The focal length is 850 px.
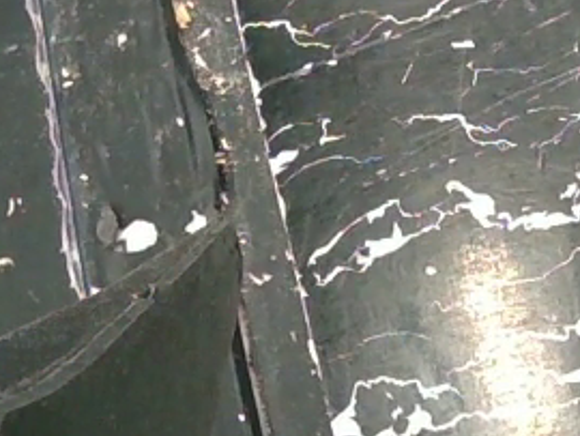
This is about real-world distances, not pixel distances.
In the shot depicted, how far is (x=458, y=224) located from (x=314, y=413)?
9.2cm

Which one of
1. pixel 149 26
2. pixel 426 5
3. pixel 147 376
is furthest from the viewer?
pixel 149 26

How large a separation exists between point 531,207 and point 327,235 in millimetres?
81

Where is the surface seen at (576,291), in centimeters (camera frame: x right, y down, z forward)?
(10.0, 2.6, 28.6)

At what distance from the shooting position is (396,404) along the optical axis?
0.314 m

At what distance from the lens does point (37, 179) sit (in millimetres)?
402

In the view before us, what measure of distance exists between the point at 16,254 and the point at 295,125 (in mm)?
146

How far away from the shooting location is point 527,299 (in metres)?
0.295

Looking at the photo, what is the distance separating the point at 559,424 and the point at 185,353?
0.668ft

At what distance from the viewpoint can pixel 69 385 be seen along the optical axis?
0.278 feet

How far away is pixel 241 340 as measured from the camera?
355mm

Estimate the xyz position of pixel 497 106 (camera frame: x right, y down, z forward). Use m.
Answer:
(0.077, -0.041, 0.305)

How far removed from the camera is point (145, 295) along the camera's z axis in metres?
0.111

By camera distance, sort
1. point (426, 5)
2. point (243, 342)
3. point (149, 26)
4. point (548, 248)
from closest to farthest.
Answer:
1. point (548, 248)
2. point (426, 5)
3. point (243, 342)
4. point (149, 26)

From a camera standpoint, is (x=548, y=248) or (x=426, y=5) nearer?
(x=548, y=248)

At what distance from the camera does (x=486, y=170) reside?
30.5cm

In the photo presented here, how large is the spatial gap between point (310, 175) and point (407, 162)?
0.135 feet

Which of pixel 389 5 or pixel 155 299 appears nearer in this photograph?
pixel 155 299

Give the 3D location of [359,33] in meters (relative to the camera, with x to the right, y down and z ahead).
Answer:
(0.028, -0.074, 0.335)

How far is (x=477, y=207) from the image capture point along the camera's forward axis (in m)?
0.306

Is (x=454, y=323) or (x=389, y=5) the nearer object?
(x=454, y=323)

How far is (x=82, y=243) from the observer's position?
15.26 inches
